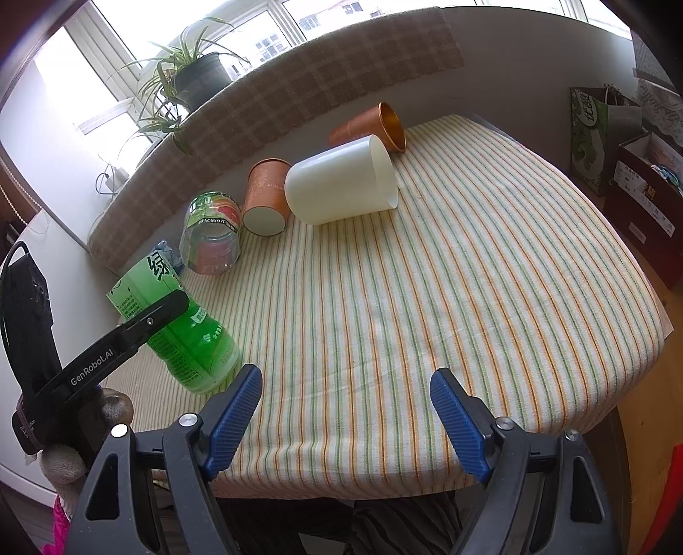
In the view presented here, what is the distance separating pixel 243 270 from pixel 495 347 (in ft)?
0.895

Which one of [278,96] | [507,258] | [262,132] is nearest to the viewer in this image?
[507,258]

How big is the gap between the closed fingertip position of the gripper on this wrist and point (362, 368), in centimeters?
4.4

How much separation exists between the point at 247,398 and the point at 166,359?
12.9 cm

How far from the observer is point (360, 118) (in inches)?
10.75

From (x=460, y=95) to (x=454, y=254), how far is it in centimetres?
37.8

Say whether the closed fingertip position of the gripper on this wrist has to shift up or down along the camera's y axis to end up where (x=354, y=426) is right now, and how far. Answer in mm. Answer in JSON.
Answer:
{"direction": "down", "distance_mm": 45}

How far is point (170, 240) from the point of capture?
49.8cm

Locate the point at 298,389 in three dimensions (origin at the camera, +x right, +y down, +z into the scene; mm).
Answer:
(-33, 68, 181)

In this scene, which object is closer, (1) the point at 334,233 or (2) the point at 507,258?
(2) the point at 507,258

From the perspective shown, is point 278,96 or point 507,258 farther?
point 278,96

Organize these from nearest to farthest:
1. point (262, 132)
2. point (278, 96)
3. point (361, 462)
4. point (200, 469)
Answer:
point (200, 469) → point (361, 462) → point (278, 96) → point (262, 132)

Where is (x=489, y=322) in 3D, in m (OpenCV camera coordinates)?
(0.092, 0.017, 0.146)

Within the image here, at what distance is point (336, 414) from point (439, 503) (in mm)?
190

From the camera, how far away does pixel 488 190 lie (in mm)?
204

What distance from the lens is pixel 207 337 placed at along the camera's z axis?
0.602 feet

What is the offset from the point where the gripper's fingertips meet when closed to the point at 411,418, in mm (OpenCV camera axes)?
(38, 35, 9)

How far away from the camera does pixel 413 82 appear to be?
0.317 m

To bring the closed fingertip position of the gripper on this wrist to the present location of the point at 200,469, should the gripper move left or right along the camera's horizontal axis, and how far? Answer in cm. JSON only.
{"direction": "left", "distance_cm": 3.9}

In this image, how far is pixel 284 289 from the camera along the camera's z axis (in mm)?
246

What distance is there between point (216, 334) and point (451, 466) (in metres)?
0.190

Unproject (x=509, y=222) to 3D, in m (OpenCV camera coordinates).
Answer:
(0.135, -0.060, 0.177)

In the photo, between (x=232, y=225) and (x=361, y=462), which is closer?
(x=361, y=462)

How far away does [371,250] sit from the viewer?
0.224 meters

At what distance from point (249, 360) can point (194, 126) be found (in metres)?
0.401

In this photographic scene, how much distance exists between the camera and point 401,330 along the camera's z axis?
17.3 centimetres

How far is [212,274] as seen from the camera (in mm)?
315
